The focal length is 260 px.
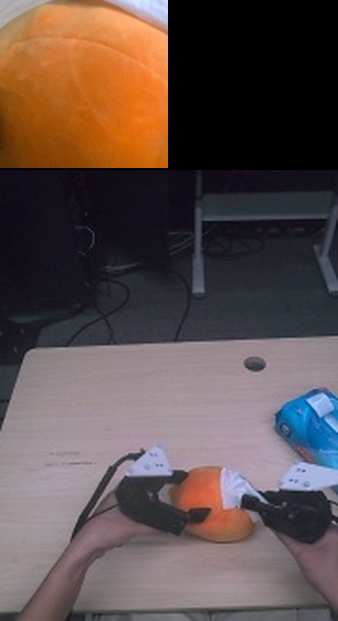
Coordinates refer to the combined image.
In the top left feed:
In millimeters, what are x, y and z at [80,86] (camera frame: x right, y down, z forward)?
(-1, 1, 79)

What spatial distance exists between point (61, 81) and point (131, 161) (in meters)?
0.031

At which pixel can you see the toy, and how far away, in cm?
(86, 119), 7.7 cm

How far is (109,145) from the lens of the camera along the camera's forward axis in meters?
0.075

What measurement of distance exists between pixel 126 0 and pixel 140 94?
0.145ft

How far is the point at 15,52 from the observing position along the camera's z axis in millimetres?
87

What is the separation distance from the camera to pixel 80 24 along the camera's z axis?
88 mm

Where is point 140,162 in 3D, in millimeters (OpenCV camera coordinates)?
(16, 22, 75)

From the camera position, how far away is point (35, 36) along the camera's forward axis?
0.288 feet

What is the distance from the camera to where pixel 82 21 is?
0.089 metres

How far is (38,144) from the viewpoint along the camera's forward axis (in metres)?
0.078

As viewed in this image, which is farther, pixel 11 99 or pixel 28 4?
pixel 28 4

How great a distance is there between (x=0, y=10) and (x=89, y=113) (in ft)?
0.702

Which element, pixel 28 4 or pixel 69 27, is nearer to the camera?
pixel 69 27

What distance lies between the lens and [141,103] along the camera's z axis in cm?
7.9

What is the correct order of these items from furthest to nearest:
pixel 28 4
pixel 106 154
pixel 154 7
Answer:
pixel 28 4, pixel 154 7, pixel 106 154

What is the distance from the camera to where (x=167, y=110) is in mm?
82
